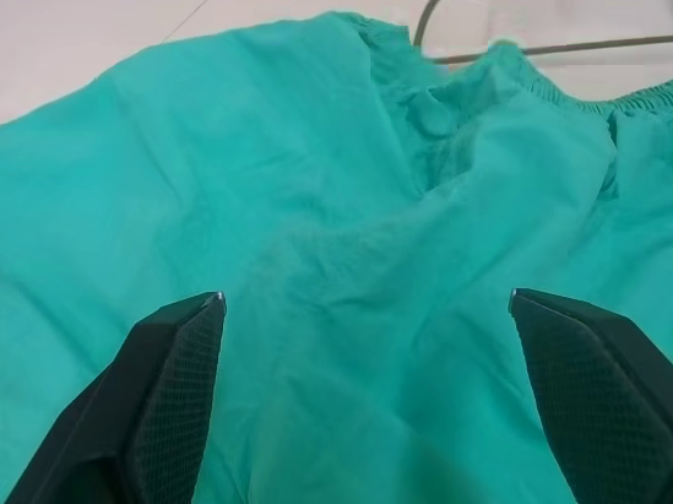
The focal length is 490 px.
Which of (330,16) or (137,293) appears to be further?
(330,16)

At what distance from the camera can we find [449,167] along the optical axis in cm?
20.8

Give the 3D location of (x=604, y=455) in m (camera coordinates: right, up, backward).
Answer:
(0.040, -0.030, -0.071)

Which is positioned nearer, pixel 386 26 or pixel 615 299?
pixel 615 299

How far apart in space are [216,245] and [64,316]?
65 mm

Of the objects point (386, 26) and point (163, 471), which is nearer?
point (163, 471)

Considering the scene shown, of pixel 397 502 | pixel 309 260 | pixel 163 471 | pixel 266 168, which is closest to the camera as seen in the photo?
pixel 163 471

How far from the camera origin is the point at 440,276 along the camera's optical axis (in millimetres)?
168

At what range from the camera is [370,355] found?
0.16 metres

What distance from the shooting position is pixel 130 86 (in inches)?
9.82

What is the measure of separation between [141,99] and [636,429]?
25.1 centimetres

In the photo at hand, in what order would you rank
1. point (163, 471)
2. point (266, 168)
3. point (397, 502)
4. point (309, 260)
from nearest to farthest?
point (163, 471)
point (397, 502)
point (309, 260)
point (266, 168)

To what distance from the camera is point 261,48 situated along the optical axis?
0.26 metres

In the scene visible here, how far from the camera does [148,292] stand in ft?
0.63

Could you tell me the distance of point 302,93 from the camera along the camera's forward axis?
0.818 feet

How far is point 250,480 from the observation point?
13.3 centimetres

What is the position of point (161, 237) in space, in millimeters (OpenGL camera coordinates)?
(-74, 6, -203)

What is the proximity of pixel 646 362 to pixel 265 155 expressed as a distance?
194 mm

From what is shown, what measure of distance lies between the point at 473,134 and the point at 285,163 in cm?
8.8

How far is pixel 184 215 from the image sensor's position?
208mm

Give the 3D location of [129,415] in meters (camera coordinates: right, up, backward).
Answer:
(-0.027, -0.021, -0.062)

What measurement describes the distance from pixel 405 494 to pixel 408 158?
151mm

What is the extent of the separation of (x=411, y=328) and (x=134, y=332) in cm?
10.5
